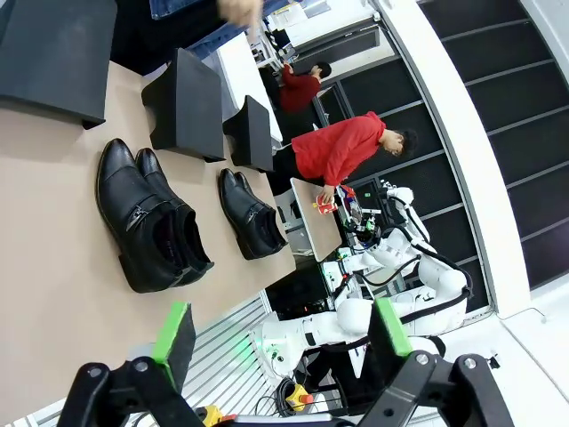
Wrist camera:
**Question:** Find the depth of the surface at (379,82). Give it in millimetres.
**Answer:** Approx. 4596 mm.

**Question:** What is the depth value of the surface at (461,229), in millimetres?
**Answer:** Approx. 4306 mm.

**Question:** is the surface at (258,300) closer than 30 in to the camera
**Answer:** No.

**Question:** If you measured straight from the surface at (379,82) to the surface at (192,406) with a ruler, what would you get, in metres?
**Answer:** Approx. 5.003 m.

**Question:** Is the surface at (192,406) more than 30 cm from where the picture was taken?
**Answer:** Yes.

